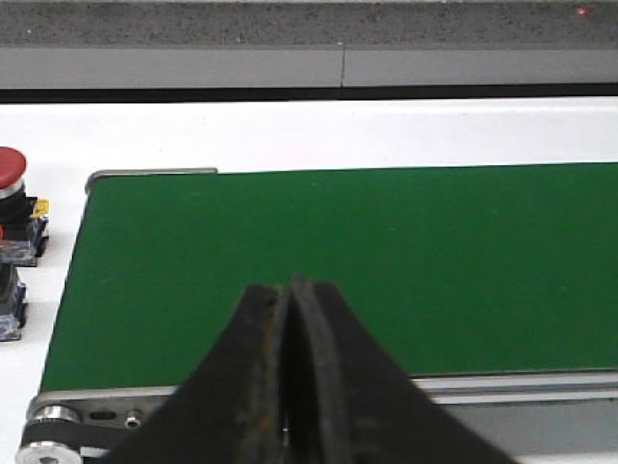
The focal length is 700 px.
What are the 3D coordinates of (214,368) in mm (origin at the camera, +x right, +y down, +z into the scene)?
(-12, 17, 89)

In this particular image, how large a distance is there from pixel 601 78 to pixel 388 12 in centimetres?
20.9

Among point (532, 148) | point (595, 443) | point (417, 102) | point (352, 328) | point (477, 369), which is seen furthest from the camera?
point (417, 102)

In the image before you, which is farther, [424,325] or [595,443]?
[595,443]

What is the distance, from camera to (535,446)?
0.376 metres

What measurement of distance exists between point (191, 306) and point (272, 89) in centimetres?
30.2

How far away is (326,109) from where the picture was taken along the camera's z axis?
1.980 feet

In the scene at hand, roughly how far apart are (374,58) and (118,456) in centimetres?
55.2

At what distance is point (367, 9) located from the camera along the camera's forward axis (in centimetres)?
55.3

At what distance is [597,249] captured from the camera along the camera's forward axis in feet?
1.296

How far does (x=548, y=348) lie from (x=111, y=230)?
236 millimetres

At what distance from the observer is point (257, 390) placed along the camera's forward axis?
83 millimetres

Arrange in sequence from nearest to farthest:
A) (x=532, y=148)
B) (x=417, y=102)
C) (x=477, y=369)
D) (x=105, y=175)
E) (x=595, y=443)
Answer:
(x=477, y=369), (x=595, y=443), (x=105, y=175), (x=532, y=148), (x=417, y=102)

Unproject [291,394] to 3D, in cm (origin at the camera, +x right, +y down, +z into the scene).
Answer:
(-0.3, 2.4, 10.9)

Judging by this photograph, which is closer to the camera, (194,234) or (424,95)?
(194,234)

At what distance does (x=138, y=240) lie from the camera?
0.392 m

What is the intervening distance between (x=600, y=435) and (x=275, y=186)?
21.9 centimetres

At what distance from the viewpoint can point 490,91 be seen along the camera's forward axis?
624 mm

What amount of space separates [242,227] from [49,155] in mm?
229

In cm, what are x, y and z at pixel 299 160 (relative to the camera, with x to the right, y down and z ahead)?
(-0.7, -5.7, 55.3)

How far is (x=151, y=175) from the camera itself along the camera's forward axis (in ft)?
1.410

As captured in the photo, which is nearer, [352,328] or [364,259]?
[352,328]

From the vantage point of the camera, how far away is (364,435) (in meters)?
0.073
